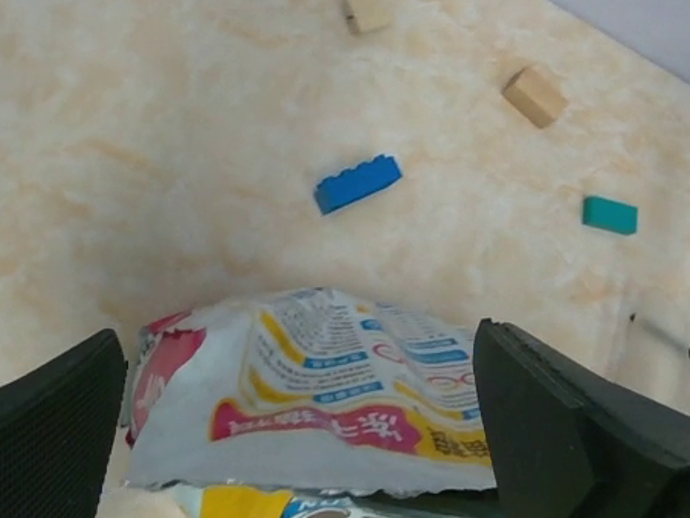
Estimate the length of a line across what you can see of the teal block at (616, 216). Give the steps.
Actual size ≈ 5.3 cm
Endpoints: (583, 208), (637, 222)
Apparent size = √((637 − 583)² + (222 − 208)²) = 56 px
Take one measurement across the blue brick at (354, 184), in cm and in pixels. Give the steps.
Actual size ≈ 7.0 cm
Endpoints: (316, 201), (397, 165)
Apparent size = √((397 − 316)² + (201 − 165)²) = 89 px
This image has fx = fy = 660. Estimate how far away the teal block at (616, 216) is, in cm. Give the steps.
Distance = focal length × actual size / apparent size = 660 × 5.3 / 56 = 62.5 cm
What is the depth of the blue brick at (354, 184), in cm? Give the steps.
Distance = focal length × actual size / apparent size = 660 × 7.0 / 89 = 51.9 cm
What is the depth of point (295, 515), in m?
0.30
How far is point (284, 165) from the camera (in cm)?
53.3
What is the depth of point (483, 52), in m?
0.60
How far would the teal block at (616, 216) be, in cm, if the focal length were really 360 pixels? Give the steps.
Distance = focal length × actual size / apparent size = 360 × 5.3 / 56 = 34.1 cm
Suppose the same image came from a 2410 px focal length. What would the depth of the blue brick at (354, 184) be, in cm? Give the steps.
Distance = focal length × actual size / apparent size = 2410 × 7.0 / 89 = 189.6 cm
